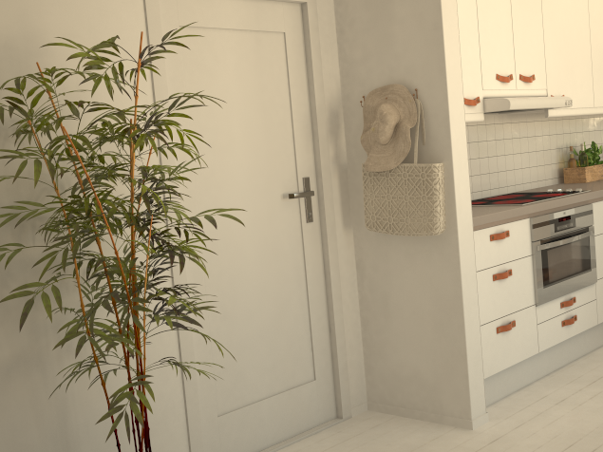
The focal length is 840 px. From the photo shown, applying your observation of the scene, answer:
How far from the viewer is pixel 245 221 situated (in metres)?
3.64

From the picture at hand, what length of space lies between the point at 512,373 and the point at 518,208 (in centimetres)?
83

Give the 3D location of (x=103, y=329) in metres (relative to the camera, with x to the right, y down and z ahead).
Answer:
(-0.63, 0.33, 2.74)

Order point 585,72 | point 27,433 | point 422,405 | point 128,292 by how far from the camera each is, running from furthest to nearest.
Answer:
point 585,72, point 422,405, point 27,433, point 128,292

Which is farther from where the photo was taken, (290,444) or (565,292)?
(565,292)

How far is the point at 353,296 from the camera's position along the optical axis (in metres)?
4.08

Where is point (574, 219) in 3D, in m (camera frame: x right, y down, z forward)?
(1.48, -0.03, 4.50)

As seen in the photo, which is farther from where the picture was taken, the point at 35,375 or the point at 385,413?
the point at 385,413

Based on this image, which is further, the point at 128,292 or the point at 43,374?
the point at 43,374

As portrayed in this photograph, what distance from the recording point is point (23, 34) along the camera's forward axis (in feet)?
9.45

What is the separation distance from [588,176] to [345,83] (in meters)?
2.24

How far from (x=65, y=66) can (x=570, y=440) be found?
8.14ft

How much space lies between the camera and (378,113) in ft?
12.2

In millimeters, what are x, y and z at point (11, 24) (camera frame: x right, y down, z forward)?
(-964, -673, 2851)

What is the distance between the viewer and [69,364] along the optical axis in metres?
3.00

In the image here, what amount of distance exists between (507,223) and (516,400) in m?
0.86

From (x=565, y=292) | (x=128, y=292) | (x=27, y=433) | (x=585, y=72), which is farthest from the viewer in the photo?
(x=585, y=72)

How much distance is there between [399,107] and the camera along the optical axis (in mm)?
3729

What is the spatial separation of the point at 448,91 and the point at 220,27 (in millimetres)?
1005

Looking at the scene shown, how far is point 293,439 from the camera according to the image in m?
3.80

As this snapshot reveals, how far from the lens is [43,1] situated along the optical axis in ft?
9.61

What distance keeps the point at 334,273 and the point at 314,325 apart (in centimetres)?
26

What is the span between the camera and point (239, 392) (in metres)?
3.61
